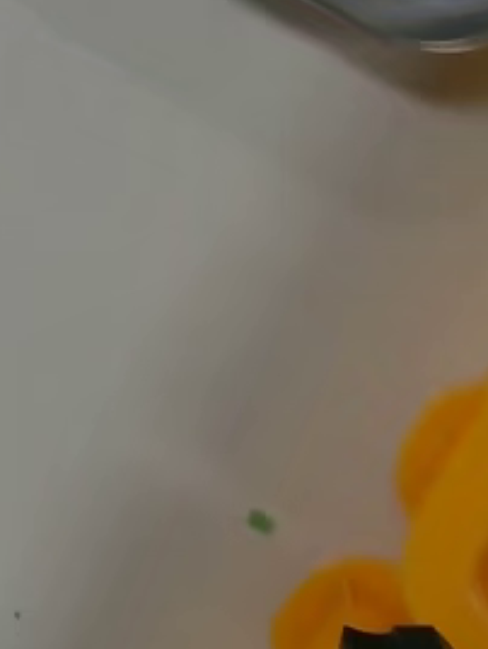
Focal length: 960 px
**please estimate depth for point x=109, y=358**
~284 mm

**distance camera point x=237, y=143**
~272 mm

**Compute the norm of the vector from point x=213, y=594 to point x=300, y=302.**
~92 mm

